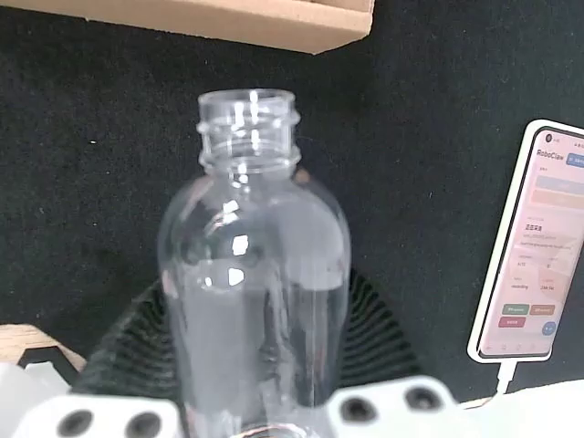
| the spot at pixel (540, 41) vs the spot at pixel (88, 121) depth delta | 2.2 in |
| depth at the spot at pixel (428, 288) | 10.0 in |
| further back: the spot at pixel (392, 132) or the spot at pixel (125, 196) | the spot at pixel (392, 132) |
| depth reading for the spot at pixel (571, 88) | 9.9 in |
